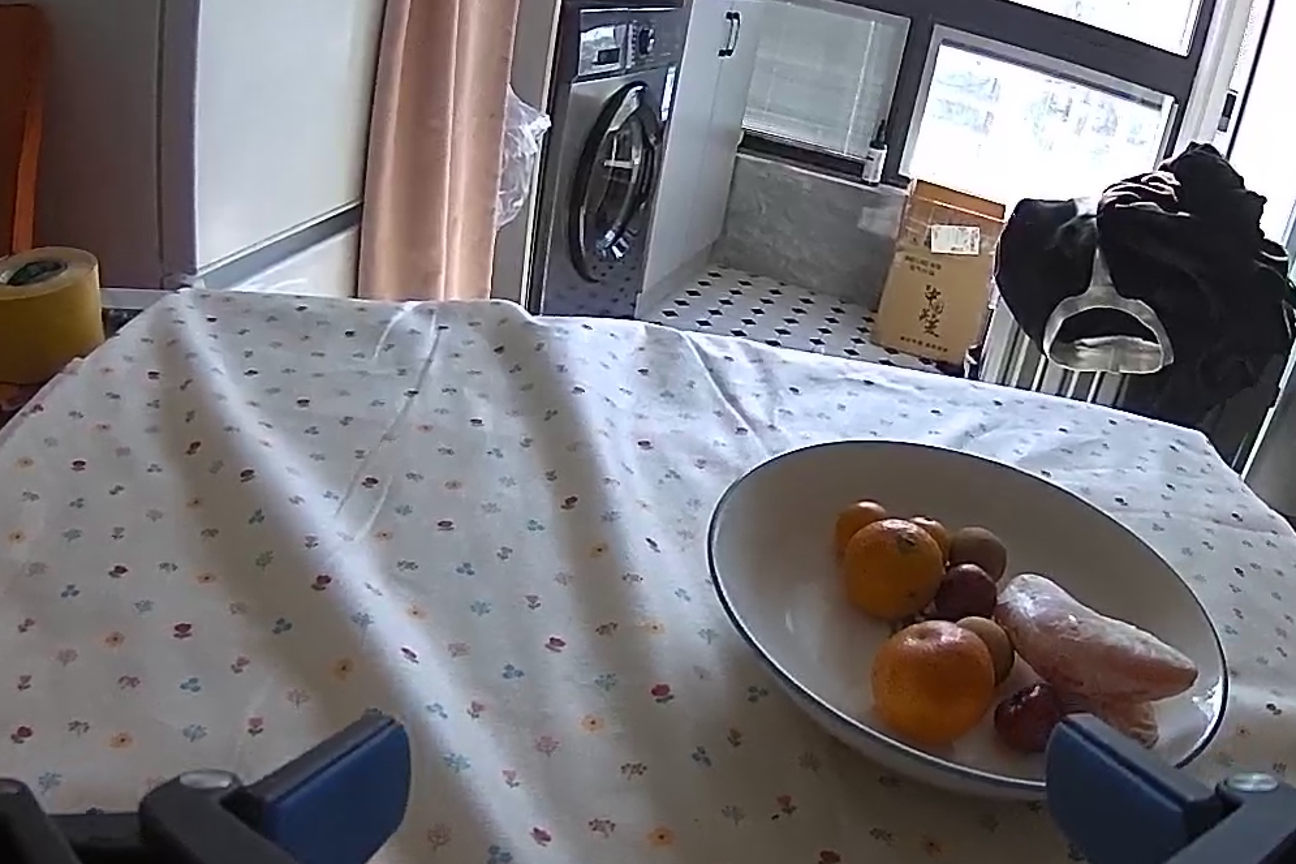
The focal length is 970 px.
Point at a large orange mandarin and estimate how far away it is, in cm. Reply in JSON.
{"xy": [890, 561], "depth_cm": 37.0}
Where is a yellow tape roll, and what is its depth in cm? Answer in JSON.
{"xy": [37, 314], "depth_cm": 40.0}
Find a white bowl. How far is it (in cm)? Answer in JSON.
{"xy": [767, 544], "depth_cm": 37.8}
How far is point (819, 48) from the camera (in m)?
2.727
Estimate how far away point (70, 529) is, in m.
0.322
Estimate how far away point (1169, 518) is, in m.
0.510
